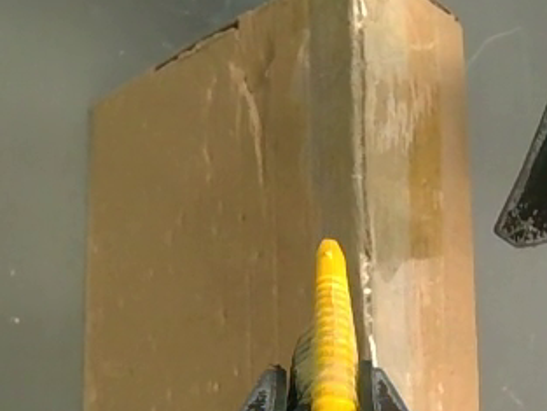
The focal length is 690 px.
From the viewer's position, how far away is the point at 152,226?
0.304m

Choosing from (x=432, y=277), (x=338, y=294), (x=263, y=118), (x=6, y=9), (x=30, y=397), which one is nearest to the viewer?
(x=338, y=294)

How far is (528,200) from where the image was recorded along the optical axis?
23.4cm

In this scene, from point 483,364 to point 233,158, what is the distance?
0.407m

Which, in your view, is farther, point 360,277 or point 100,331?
point 100,331

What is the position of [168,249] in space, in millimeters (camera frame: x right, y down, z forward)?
(-43, 19, 292)

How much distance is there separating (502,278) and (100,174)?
1.383ft

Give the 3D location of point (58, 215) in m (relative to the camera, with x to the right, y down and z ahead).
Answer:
(-0.102, 0.006, 0.343)

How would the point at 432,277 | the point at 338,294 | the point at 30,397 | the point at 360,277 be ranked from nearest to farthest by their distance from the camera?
the point at 338,294, the point at 360,277, the point at 432,277, the point at 30,397

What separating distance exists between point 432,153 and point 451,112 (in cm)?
2.2

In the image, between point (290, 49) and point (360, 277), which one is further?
point (290, 49)

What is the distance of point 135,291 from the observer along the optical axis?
1.015 ft

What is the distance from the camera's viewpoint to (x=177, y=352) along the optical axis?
279mm

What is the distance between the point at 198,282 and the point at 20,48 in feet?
0.509

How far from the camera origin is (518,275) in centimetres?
65.5

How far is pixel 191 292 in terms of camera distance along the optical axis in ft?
0.905

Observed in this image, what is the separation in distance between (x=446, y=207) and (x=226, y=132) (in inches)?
3.52

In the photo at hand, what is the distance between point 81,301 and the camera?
341 mm

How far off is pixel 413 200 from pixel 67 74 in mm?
207

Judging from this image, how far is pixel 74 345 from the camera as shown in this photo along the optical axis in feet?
1.097

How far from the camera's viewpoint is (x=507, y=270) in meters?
0.642

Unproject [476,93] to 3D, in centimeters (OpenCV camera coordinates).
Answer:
(19.2, -10.6, 64.9)
